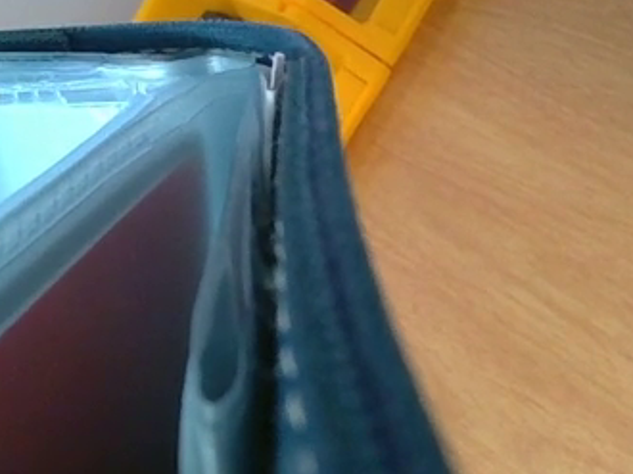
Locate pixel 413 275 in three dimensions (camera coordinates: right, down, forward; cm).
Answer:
(5.7, 2.3, 45.7)

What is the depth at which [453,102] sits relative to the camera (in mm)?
473

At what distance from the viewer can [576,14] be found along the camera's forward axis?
0.45 m

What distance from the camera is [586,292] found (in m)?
0.41

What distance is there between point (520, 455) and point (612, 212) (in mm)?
137

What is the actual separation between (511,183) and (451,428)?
0.14 m

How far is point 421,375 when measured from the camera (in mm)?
439

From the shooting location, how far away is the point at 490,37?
47.1 cm

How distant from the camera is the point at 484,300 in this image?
0.43 meters

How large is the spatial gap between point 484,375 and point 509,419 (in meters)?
0.03

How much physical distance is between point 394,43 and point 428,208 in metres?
0.10

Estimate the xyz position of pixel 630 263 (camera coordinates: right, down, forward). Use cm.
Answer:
(16.1, 1.4, 39.8)

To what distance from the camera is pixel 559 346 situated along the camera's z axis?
0.41m

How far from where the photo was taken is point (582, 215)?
16.40 inches

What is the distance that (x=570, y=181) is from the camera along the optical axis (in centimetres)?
42.4

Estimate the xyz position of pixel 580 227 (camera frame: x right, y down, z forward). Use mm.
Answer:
(142, -5, 416)
